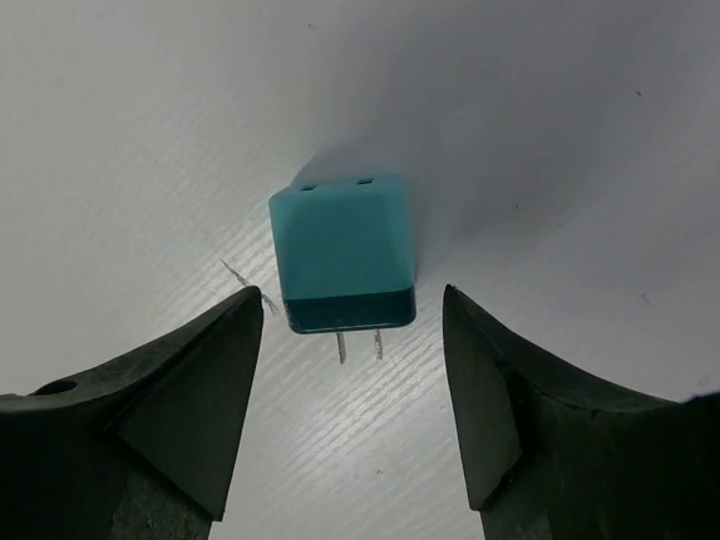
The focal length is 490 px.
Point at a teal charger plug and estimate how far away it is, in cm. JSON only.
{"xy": [341, 232], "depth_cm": 13.7}
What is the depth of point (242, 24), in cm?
15.0
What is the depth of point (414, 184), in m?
0.16
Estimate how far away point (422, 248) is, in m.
0.17
